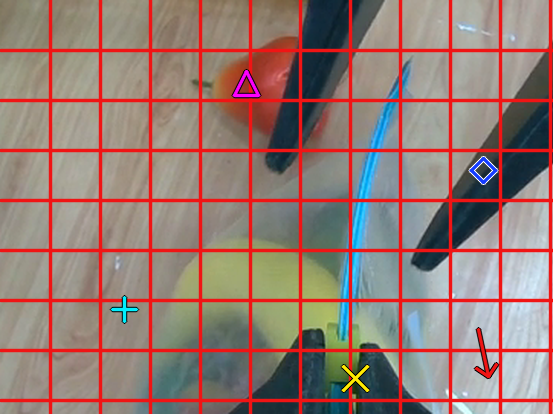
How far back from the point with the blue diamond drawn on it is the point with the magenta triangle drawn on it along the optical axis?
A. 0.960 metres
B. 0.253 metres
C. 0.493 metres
B. 0.253 metres

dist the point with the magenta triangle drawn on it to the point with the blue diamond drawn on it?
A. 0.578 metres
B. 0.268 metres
B. 0.268 metres

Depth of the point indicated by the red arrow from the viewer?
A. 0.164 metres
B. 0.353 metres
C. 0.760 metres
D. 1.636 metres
B. 0.353 metres

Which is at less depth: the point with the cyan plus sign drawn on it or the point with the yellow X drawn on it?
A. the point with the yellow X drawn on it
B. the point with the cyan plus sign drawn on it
A. the point with the yellow X drawn on it

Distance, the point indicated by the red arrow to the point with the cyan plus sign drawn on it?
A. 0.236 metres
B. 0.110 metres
A. 0.236 metres

